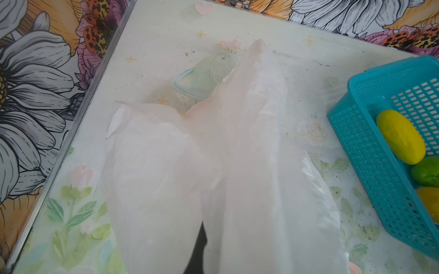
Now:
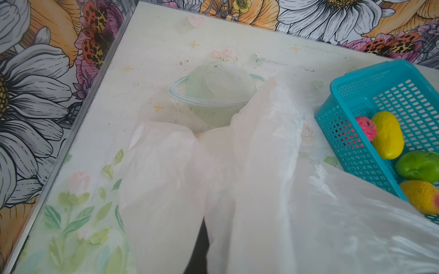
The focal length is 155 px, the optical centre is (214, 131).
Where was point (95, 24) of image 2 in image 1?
[97, 10]
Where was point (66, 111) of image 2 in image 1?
[68, 103]
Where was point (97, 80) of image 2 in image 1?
[99, 71]
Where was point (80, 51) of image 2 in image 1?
[82, 39]
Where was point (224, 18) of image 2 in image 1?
[234, 5]
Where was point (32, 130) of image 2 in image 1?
[33, 122]
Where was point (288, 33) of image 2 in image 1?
[302, 23]
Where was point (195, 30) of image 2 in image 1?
[202, 18]
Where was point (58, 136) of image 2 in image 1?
[61, 128]
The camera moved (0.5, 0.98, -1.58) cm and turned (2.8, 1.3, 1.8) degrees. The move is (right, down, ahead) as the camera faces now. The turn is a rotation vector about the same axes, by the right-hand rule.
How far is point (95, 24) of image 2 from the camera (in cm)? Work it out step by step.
Same point in image 1: (97, 10)
Lens distortion: small, but non-square pixels can throw off triangulation
Depth by eye ~ 40.1 cm
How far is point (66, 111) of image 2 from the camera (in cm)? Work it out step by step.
Same point in image 1: (68, 103)
Lens distortion: small
Without the rotation = (68, 103) rotated by (-2.8, -1.3, -1.8) degrees = (62, 115)
Shift in x = 62 - 66 = -4 px, too small to triangulate
Depth by eye ~ 36.5 cm
